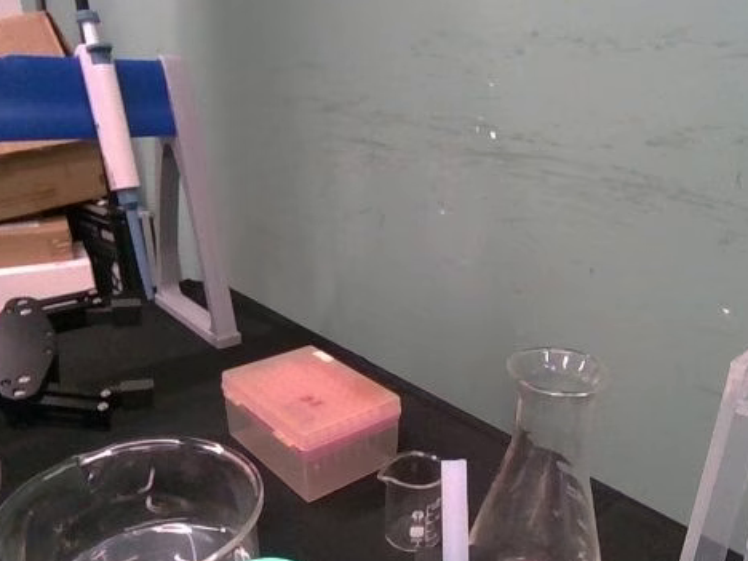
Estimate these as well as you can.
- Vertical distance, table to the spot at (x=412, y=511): 32 millimeters.
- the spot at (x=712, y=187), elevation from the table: 182 millimeters.
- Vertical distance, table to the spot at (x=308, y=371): 60 millimeters.
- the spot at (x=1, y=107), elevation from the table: 239 millimeters.
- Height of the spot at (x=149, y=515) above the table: 88 millimeters.
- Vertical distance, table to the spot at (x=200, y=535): 81 millimeters.
